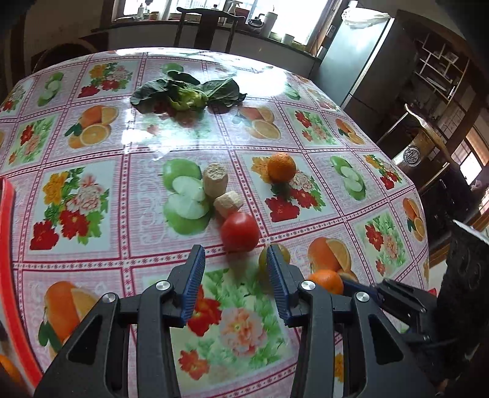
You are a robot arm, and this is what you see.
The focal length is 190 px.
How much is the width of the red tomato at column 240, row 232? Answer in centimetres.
3.0 centimetres.
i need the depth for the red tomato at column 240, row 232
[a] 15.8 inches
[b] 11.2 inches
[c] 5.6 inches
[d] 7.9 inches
[c] 5.6 inches
